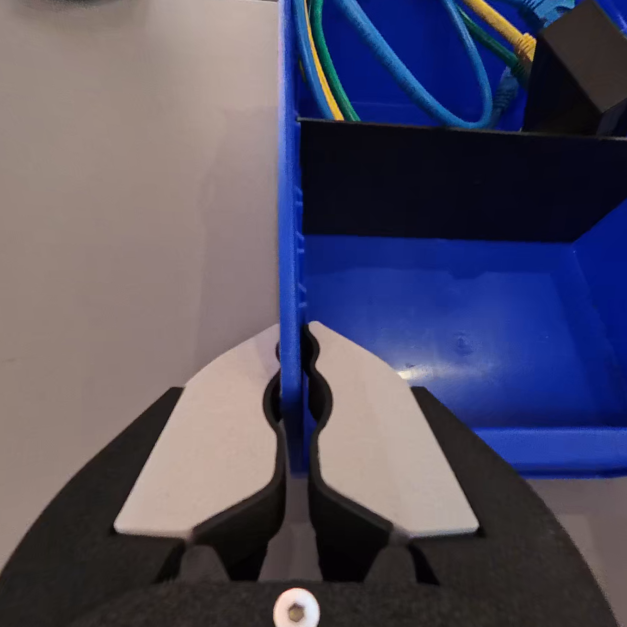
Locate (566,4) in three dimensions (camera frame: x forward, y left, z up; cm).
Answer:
(20.5, -12.3, 14.8)

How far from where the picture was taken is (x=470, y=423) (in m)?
0.194

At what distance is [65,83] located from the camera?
0.293 m

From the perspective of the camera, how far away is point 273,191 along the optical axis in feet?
0.862

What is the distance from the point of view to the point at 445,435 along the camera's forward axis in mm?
79

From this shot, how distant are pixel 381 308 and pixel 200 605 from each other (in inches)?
7.51

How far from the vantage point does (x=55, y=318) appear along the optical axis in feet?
0.655

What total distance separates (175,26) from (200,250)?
0.770 ft

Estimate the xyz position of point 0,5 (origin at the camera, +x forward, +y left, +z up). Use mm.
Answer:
(330, 259, 250)

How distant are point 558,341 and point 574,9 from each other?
160 millimetres

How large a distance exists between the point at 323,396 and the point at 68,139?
0.918ft

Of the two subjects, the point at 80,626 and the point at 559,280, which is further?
the point at 559,280

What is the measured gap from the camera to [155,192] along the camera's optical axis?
0.251 metres

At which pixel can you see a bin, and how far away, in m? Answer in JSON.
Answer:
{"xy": [531, 343], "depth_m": 0.222}

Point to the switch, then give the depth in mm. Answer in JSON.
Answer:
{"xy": [588, 60], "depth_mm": 186}

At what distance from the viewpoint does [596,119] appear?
18.7 cm

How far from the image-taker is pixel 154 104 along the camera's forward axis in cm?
29.2
